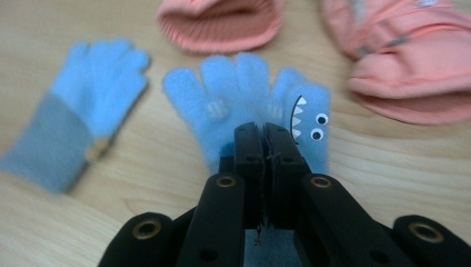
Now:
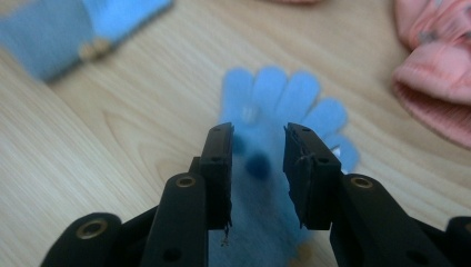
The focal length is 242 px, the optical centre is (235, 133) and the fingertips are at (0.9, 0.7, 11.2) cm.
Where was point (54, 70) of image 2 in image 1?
[70, 179]
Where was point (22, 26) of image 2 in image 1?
[31, 153]
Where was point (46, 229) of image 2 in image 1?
out of view
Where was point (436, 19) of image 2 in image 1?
[361, 34]
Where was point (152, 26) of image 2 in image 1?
[138, 109]
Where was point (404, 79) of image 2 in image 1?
[356, 89]
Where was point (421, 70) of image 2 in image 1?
[366, 80]
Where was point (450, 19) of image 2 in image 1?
[371, 33]
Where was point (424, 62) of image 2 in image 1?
[366, 73]
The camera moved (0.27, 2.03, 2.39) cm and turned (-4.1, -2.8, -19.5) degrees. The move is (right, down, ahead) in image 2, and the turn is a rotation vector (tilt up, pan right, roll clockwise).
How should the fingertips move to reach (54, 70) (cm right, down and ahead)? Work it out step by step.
Same point in image 1: (70, 179)
Lens distortion: small
Corrected for the turn = (70, 179) rotated by (4.1, 2.8, 19.5) degrees = (84, 107)
Parallax in y = 107 - 70 = 37 px
Pixels from centre = 107 - 133 = -26 px
Depth = (focal length * move down - pixels from centre * move ahead) / parallax = (242 * 2.03 - (-26) * 2.39) / 37 = (491.26 - (-62.14)) / 37 = 553.4 / 37 = 15.0 cm
Right of the camera = (x - centre x) * depth / focal length = (54 - 235) * 15.0 / 242 = -11.2 cm
Down from the camera = (y - centre y) * depth / focal length = (70 - 133) * 15.0 / 242 = -3.9 cm
From the fingertips = (right, down, depth) - fingertips = (-11.2, -3.9, 15.0) - (0.9, 0.7, 11.2) = (-12.1, -4.6, 3.8) cm
Between the fingers? no
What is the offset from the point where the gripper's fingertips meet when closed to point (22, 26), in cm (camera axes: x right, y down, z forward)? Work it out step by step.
Same point in image 1: (31, 153)
Lens distortion: small
Corrected for the turn = (31, 153) rotated by (4.1, 2.8, 19.5) degrees = (57, 71)
Parallax in y = 71 - 26 = 45 px
Pixels from centre = 71 - 133 = -62 px
Depth = (focal length * move down - pixels from centre * move ahead) / parallax = (242 * 2.03 - (-62) * 2.39) / 45 = (491.26 - (-148.18)) / 45 = 639.44 / 45 = 14.2 cm
Right of the camera = (x - centre x) * depth / focal length = (22 - 235) * 14.2 / 242 = -12.5 cm
Down from the camera = (y - centre y) * depth / focal length = (26 - 133) * 14.2 / 242 = -6.3 cm
From the fingertips = (right, down, depth) - fingertips = (-12.5, -6.3, 14.2) - (0.9, 0.7, 11.2) = (-13.4, -7.0, 3.0) cm
Between the fingers? no
